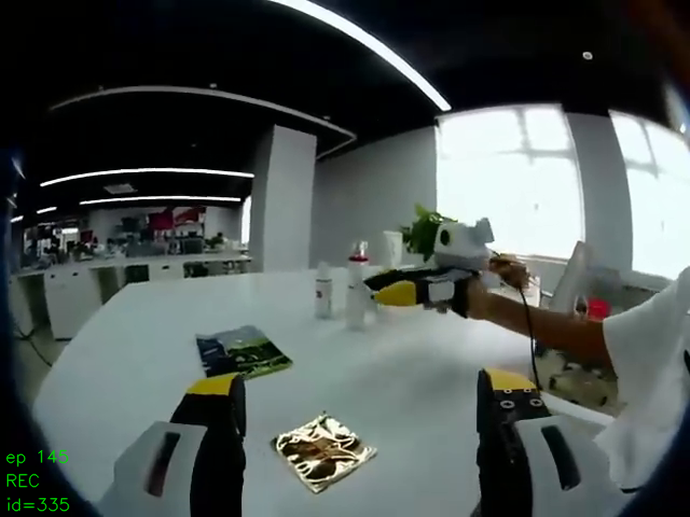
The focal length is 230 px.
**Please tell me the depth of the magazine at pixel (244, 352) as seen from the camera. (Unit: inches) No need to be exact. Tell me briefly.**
Approximately 11 inches.

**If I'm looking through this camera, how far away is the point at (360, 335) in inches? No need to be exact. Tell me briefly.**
Looks like 16 inches.

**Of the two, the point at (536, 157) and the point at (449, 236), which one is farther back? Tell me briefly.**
The point at (536, 157) is the farther one.

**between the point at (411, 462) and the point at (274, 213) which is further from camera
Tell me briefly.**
The point at (274, 213), I'd say.

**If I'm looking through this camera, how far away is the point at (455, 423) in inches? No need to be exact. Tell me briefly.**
That's 7 inches.

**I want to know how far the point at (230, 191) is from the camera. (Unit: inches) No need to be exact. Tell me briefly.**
173 inches, roughly.

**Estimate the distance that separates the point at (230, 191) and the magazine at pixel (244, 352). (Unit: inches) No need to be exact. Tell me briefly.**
The distance is about 209 inches.

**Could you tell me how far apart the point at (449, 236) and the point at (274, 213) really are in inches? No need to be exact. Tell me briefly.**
I'd say 108 inches.

